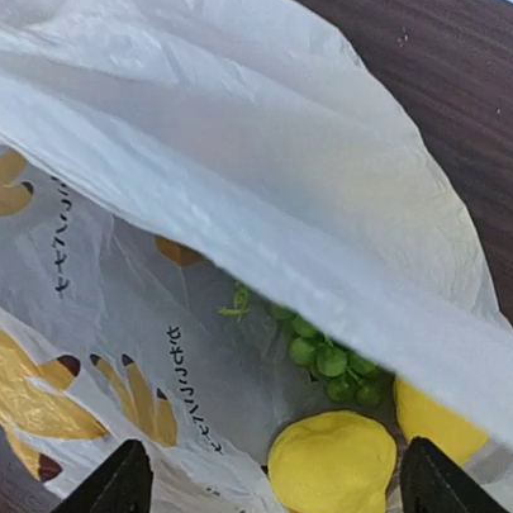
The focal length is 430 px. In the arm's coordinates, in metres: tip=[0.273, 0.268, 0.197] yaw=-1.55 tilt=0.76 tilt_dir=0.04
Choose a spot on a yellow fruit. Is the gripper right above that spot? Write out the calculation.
Yellow fruit: pixel (331, 464)
Going straight down, the gripper lands at: (281, 416)
Gap right in the image ≈ 0.027 m
Gap up in the image ≈ -0.024 m
Image right, in the arm's axes = (cos(yaw), sin(yaw)) = (cos(-1.55), sin(-1.55)) = (0.021, -1.000)
Image up, in the arm's axes = (-sin(yaw), cos(yaw)) = (1.000, 0.021)
Move = gap right × image right + gap up × image up = 0.027 × (0.021, -1.000) + (-0.024) × (1.000, 0.021) = (-0.023, -0.028) m
New position = tip + move = (0.273, 0.268) + (-0.023, -0.028) = (0.250, 0.240) m
Length of the move = √((-0.023)² + (-0.028)²) = 0.036 m
Lined up (within 0.02 m)? 0.036 ≥ 0.02, so no
